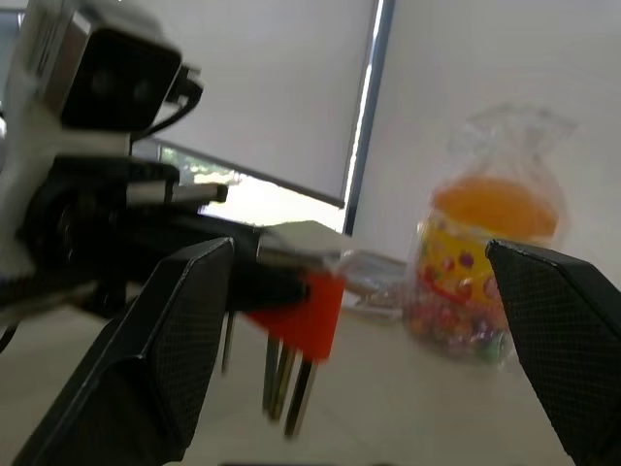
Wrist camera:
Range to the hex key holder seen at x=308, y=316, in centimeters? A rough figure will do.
Approximately 12 cm.
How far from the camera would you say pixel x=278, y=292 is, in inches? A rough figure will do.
Approximately 4 in.
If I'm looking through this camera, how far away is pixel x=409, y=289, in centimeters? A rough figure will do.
Approximately 50 cm.
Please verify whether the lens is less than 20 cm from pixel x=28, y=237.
Yes.
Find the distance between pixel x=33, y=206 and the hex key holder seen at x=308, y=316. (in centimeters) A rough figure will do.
Approximately 10 cm.
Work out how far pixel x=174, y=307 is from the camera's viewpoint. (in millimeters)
Approximately 67 mm.
